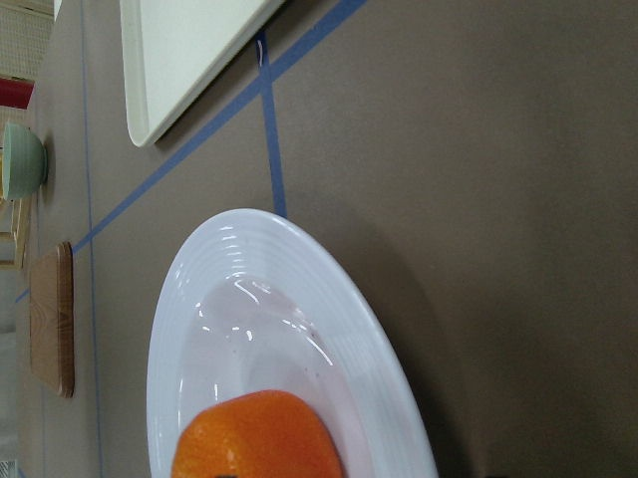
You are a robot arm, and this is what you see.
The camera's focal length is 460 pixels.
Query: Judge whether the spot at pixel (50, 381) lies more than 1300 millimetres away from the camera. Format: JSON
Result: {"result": false}
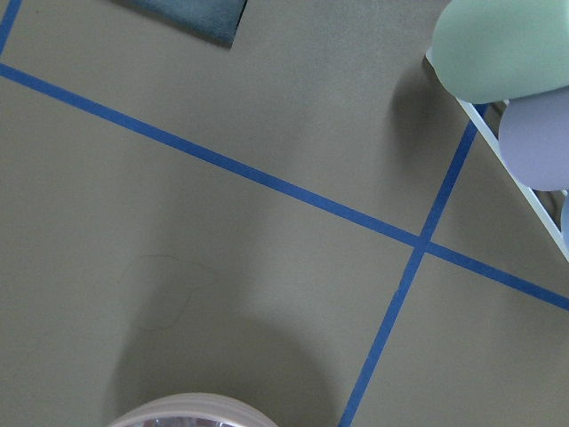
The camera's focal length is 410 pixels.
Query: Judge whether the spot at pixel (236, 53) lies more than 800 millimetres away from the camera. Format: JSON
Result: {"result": false}
